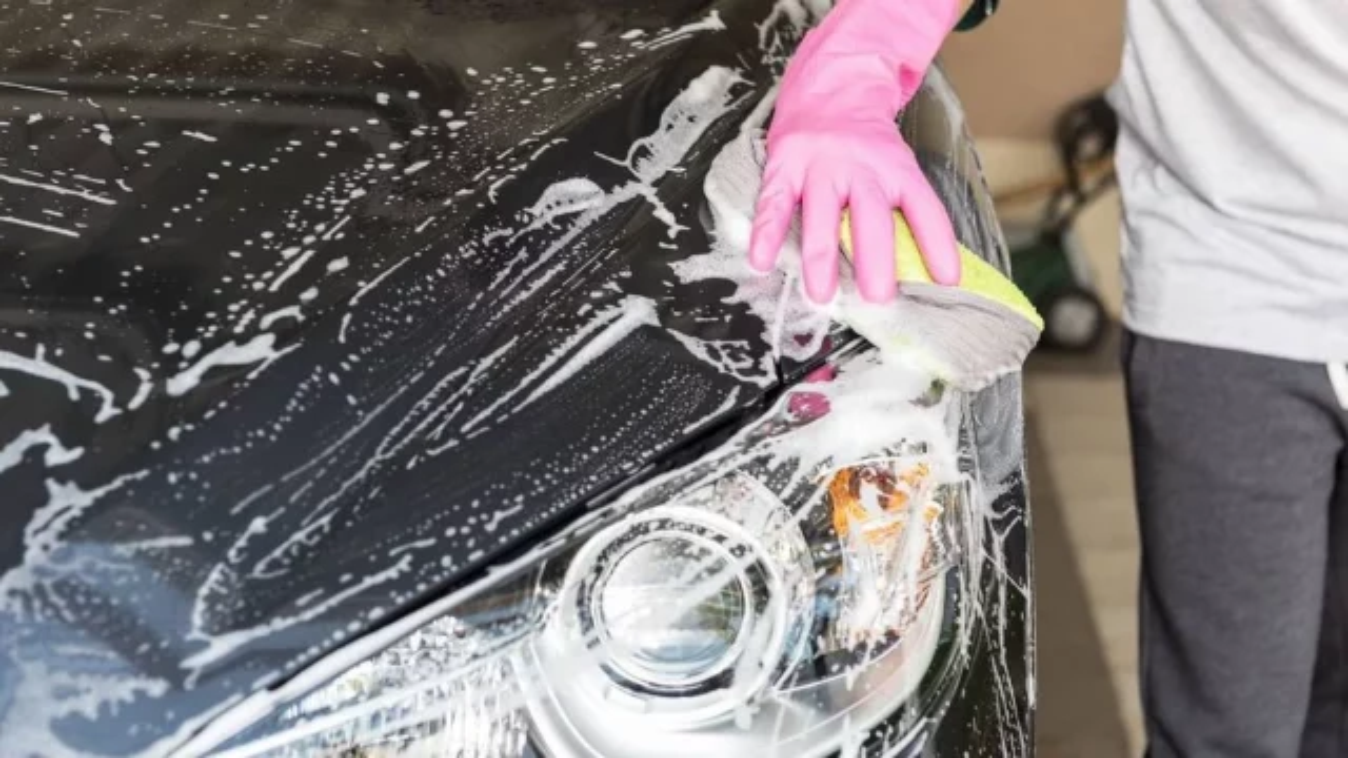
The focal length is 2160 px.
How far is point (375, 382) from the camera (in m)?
1.065
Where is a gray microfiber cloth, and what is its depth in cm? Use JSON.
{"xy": [919, 312], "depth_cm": 113.0}
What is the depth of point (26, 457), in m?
1.022
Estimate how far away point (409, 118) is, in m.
1.234
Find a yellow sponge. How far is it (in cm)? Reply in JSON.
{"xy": [969, 270], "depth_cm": 116.5}
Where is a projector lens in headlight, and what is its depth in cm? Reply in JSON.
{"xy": [689, 626], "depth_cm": 103.4}
